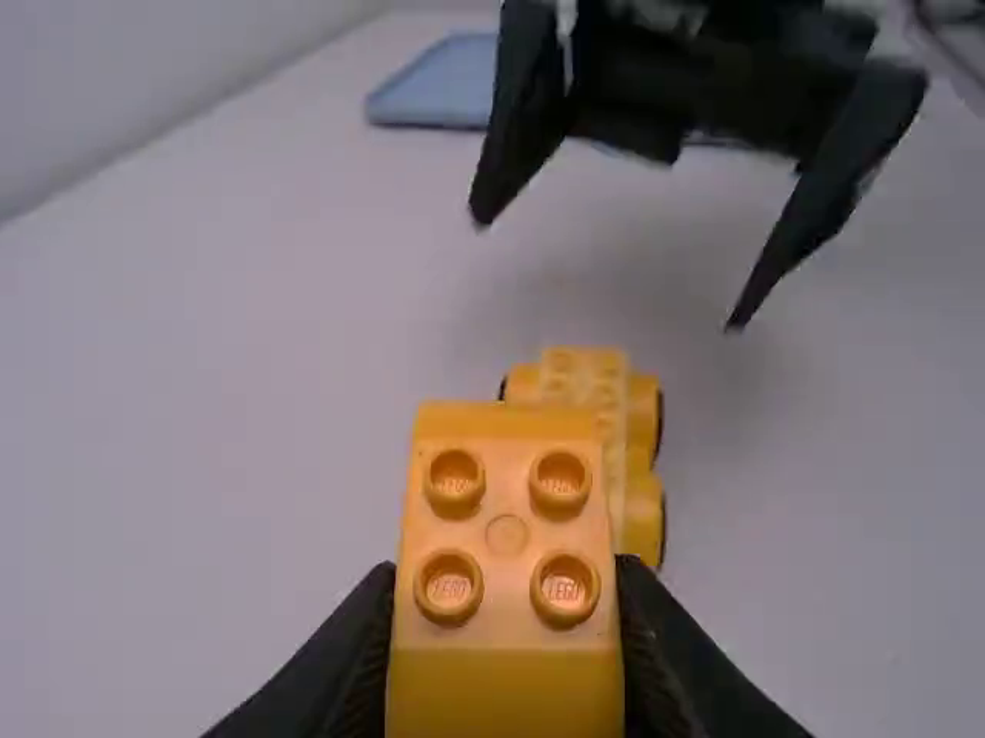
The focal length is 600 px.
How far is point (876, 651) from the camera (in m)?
0.18
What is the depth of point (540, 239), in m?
0.36
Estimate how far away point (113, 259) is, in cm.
36.4
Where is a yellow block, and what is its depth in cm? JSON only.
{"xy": [504, 644], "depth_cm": 8.1}
